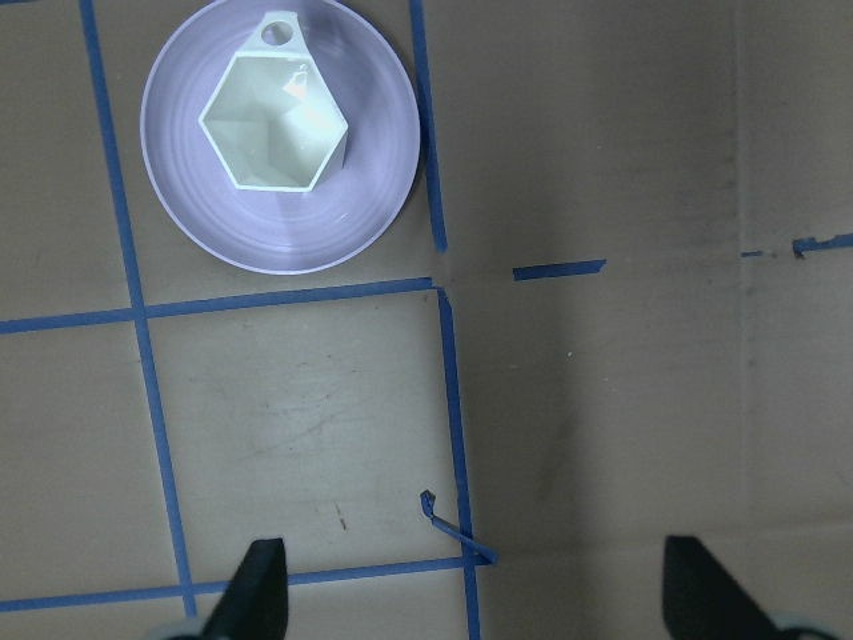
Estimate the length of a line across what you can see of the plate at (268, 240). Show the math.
Real size ≈ 20.0 cm
Edge pixels: (140, 137), (419, 137)
Size in pixels = 419 - 140 = 279 px
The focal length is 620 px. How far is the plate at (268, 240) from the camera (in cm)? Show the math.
Depth = focal length * real size / size in pixels = 620 * 20.0 / 279 = 44.4 cm
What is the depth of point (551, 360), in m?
0.50
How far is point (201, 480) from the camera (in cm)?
51.0
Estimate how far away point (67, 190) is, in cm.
47.1
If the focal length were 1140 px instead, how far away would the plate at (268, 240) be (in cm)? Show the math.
Depth = focal length * real size / size in pixels = 1140 * 20.0 / 279 = 81.7 cm
